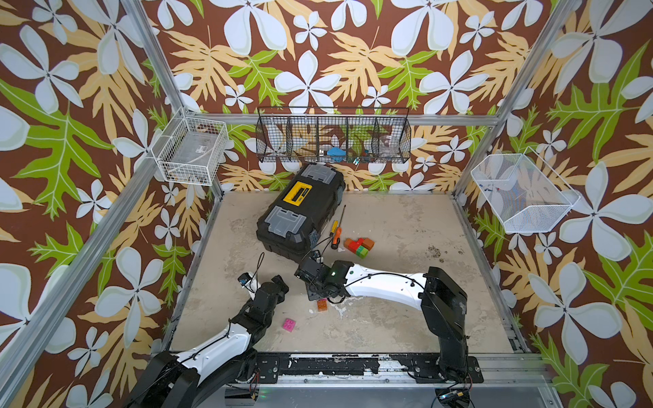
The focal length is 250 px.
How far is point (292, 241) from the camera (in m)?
0.859
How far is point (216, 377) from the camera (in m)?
0.549
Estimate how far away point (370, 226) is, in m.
1.099
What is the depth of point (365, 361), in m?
0.777
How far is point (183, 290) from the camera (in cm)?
96.7
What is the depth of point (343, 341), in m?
0.814
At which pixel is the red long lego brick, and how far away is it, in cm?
(354, 245), 102.4 cm
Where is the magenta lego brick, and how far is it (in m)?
(288, 324), 0.825 m
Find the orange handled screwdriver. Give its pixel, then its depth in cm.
(337, 234), 105.7 cm
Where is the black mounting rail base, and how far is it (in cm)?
(421, 369), 75.4 cm
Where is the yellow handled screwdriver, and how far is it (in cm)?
(335, 225), 109.2 cm
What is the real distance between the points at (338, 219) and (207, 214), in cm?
62.0
